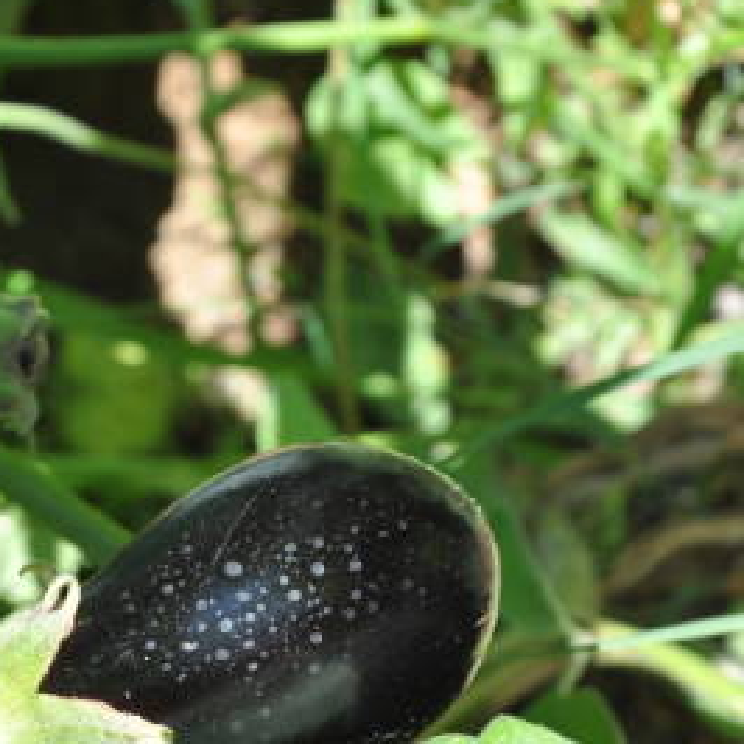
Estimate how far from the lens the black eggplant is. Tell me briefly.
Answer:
Estimated at 54.7 cm.
